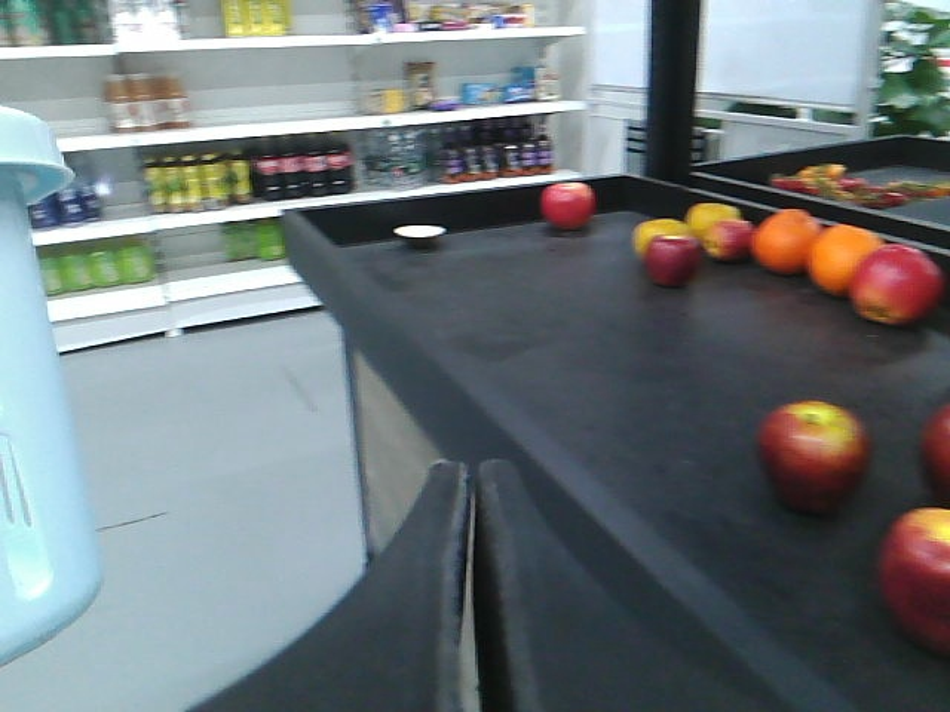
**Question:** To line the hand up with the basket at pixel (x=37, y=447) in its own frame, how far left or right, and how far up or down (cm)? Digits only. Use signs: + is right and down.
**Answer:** -13.0, 4.2

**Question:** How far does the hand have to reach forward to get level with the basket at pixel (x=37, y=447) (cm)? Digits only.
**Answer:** 9.8

